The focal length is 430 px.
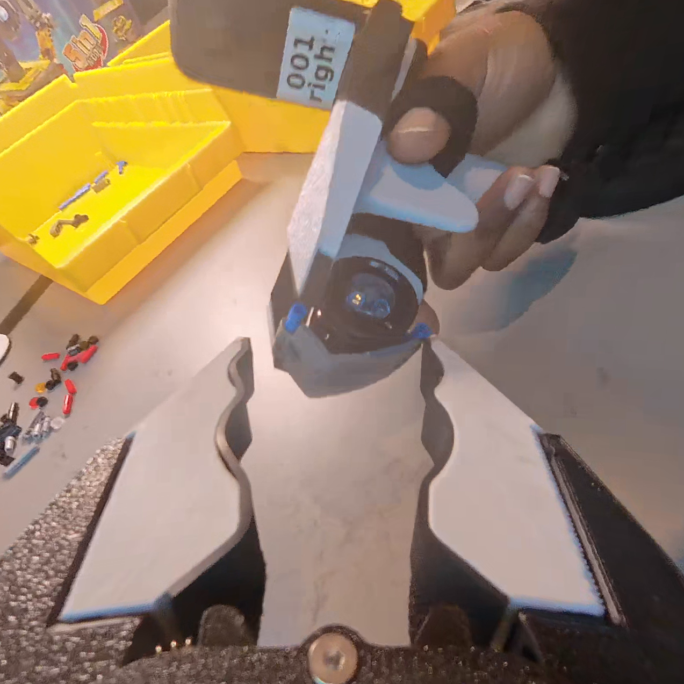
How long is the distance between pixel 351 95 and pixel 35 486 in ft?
0.93

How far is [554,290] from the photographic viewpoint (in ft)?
0.76

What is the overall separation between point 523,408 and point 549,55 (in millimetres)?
150

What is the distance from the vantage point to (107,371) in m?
0.32

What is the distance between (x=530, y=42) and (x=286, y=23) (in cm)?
10.4

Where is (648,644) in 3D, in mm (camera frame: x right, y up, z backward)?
(41, -40, -53)

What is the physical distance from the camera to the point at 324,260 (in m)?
0.12

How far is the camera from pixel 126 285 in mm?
390

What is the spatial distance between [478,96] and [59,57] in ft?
1.92

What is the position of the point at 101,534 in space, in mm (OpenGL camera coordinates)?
(-40, -32, -69)

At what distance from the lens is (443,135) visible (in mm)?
157

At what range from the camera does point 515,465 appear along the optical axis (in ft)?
0.27

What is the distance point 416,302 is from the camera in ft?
0.43

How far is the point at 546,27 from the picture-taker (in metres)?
0.20

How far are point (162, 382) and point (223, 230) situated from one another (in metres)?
0.17

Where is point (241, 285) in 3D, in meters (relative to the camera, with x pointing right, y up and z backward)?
(-0.076, 0.039, -0.332)

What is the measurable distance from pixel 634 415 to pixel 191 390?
174mm

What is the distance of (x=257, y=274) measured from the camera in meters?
0.34
